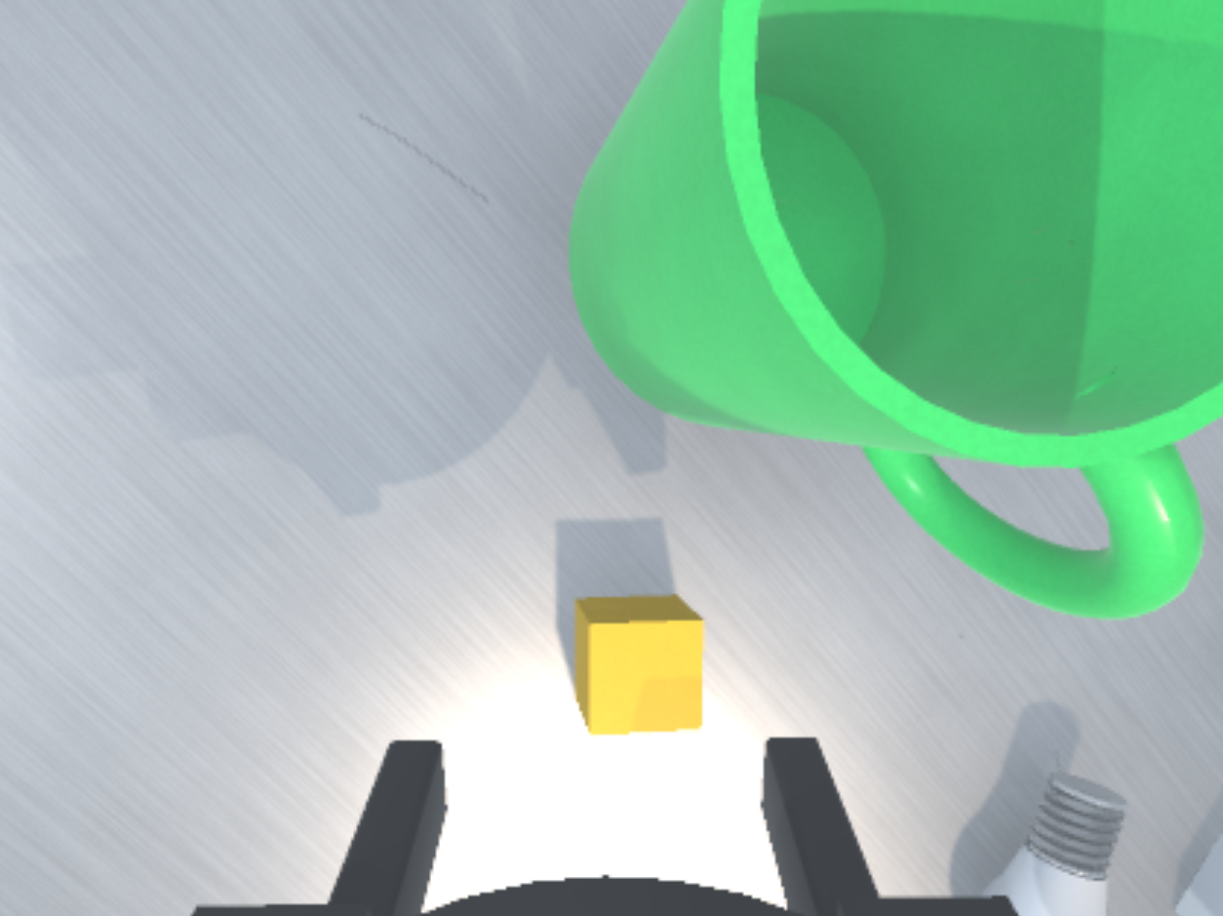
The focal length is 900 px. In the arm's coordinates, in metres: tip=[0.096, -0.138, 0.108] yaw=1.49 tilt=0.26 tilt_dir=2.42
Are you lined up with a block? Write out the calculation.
Block: pixel (639, 665)
Spot straight below the gripper: (561, 663)
Error right in the image ≈ 0.012 m
Error up in the image ≈ 0.005 m
Image right, in the arm's axes = (cos(yaw), sin(yaw)) = (cos(1.49), sin(1.49)) = (0.081, 0.997)
Image up, in the arm's axes = (-sin(yaw), cos(yaw)) = (-0.997, 0.081)
Move = error right × image right + error up × image up = 0.012 × (0.081, 0.997) + 0.005 × (-0.997, 0.081) = (-0.004, 0.012) m
Target = tip + move = (0.096, -0.138) + (-0.004, 0.012) = (0.092, -0.126) m
Distance to move = √((-0.004)² + 0.012²) = 0.013 m
Lined up (within 0.02 m)? 0.013 < 0.02, so yes
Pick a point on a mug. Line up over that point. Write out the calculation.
Mug: pixel (1007, 165)
Spot straight below the gripper: (561, 663)
Error right in the image ≈ 0.065 m
Error up in the image ≈ 0.090 m
Image right, in the arm's axes = (cos(yaw), sin(yaw)) = (cos(1.49), sin(1.49)) = (0.081, 0.997)
Image up, in the arm's axes = (-sin(yaw), cos(yaw)) = (-0.997, 0.081)
Move = error right × image right + error up × image up = 0.065 × (0.081, 0.997) + 0.090 × (-0.997, 0.081) = (-0.084, 0.072) m
Target = tip + move = (0.096, -0.138) + (-0.084, 0.072) = (0.012, -0.066) m
Distance to move = √((-0.084)² + 0.072²) = 0.111 m
Lined up before moving (within 0.02 m)? 0.111 ≥ 0.02, so no
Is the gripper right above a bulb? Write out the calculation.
Bulb: pixel (1066, 885)
Spot straight below the gripper: (561, 663)
Error right in the image ≈ 0.104 m
Error up in the image ≈ -0.048 m
Image right, in the arm's axes = (cos(yaw), sin(yaw)) = (cos(1.49), sin(1.49)) = (0.081, 0.997)
Image up, in the arm's axes = (-sin(yaw), cos(yaw)) = (-0.997, 0.081)
Move = error right × image right + error up × image up = 0.104 × (0.081, 0.997) + (-0.048) × (-0.997, 0.081) = (0.056, 0.100) m
Target = tip + move = (0.096, -0.138) + (0.056, 0.100) = (0.152, -0.038) m
Distance to move = √(0.056² + 0.100²) = 0.115 m
Lined up (within 0.02 m)? 0.115 ≥ 0.02, so no
